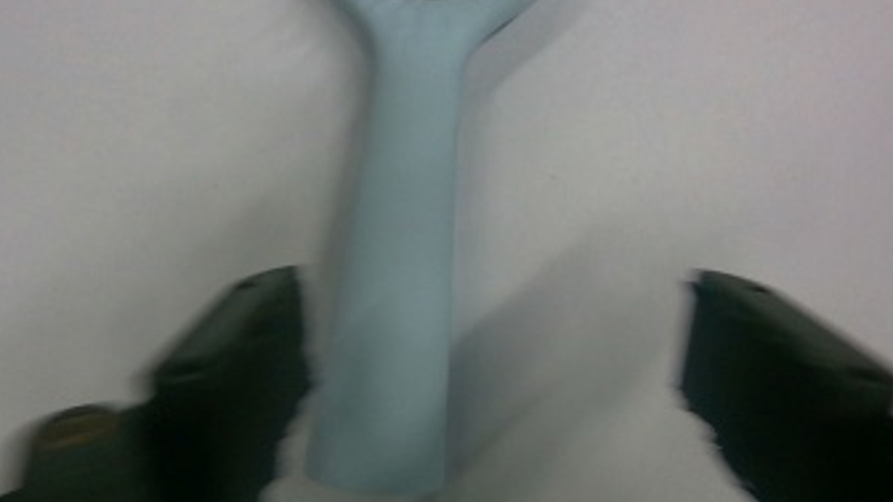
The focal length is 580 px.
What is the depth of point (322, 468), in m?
0.126
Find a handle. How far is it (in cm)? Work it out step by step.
Position in the image: (376, 447)
Opposite edges: (373, 488), (423, 34)
Apparent size = sqrt((423 - 373)^2 + (488 - 34)^2) = 457 px
Real size ≈ 10.3 cm
Distance = focal length * real size / apparent size = 580 * 10.3 / 457 = 13.1 cm
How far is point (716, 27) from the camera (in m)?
0.150
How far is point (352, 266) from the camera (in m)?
0.131
